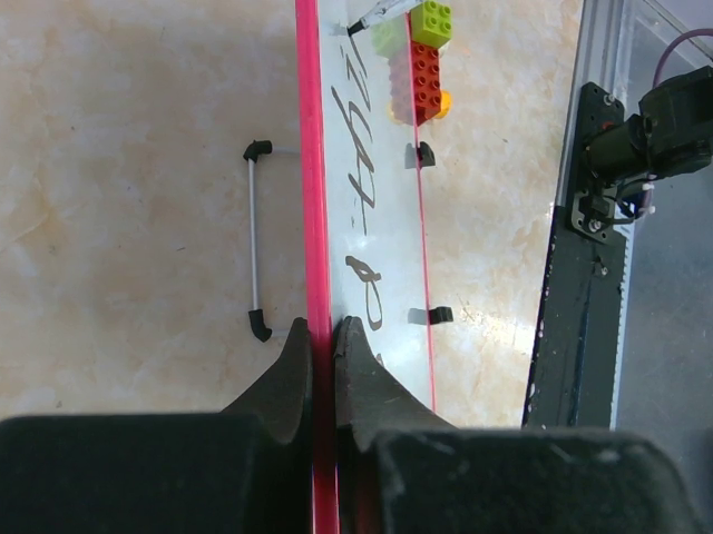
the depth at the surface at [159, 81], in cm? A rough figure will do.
Seen from the camera, the surface at [159, 81] lies at a depth of 36 cm.
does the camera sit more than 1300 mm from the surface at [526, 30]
no
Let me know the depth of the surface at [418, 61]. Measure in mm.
From the lens, the surface at [418, 61] is about 449 mm away.
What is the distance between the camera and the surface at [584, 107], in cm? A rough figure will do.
From the viewpoint of this photo, the surface at [584, 107] is 59 cm away.
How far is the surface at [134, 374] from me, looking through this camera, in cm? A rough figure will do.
The estimated depth of the surface at [134, 374] from the camera is 32 cm.
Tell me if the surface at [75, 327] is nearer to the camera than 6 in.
no
